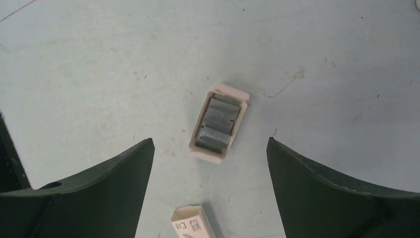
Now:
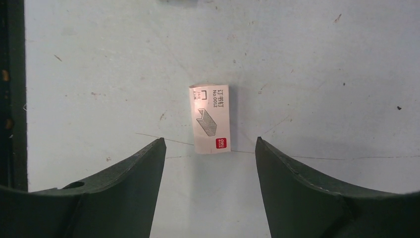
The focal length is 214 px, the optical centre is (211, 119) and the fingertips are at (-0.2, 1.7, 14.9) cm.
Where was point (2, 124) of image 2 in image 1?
out of view
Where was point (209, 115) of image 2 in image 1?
[192, 236]
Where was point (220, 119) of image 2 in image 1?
[202, 236]
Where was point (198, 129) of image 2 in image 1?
out of view
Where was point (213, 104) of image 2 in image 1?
[192, 229]
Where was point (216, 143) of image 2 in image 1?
out of view
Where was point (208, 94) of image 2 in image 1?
[186, 224]
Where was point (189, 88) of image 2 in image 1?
[171, 221]
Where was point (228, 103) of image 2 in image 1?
[204, 225]
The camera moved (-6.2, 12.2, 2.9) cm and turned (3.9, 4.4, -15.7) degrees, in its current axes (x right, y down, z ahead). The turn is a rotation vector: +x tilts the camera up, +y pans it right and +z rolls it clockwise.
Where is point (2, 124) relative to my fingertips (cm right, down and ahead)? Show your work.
Same point in image 1: out of view, so can't triangulate
Estimated depth ≈ 19.3 cm
Right of the camera ≈ -19.1 cm
Down from the camera ≈ 0.5 cm
From the fingertips = (right, down, depth) - fingertips = (-19.1, 0.5, 19.3) - (-0.2, 1.7, 14.9) = (-18.9, -1.2, 4.4) cm
Between the fingers? no
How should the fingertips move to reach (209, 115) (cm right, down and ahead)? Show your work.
Same point in image 1: (192, 236)
Lens distortion: small
With the camera's turn undone = (192, 236) rotated by (-3.9, -4.4, 15.7) degrees = (139, 245)
Disparity in y = 245 - 115 = 130 px
Pixels from centre = 245 - 119 = 126 px
Depth = (focal length × move down - pixels from centre × move ahead) / disparity = (214 × 12.2 - 126 × 2.9) / 130 = (2610.8 - 365.4) / 130 = 2245.4 / 130 = 17.3 cm
Right of the camera = (x - centre x) × depth / focal length = (209 - 211) × 17.3 / 214 = -0.2 cm
Down from the camera = (y - centre y) × depth / focal length = (115 - 119) × 17.3 / 214 = -0.3 cm
From the fingertips = (right, down, depth) - fingertips = (-0.2, -0.3, 17.3) - (-0.2, 1.7, 14.9) = (0.0, -2.0, 2.4) cm
Between the fingers? no
